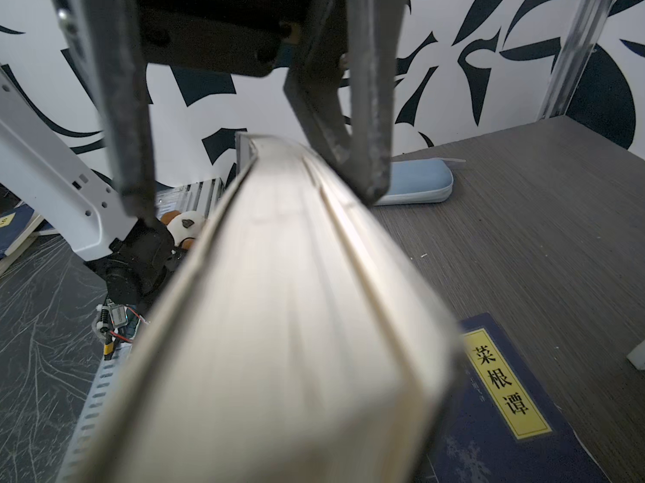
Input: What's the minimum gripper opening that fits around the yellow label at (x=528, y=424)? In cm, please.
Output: 3.1 centimetres
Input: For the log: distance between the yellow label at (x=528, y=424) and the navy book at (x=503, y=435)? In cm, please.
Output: 2.5 centimetres
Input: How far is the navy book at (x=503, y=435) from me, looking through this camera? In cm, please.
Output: 24.6 centimetres
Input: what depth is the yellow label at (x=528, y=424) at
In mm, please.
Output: 248 millimetres
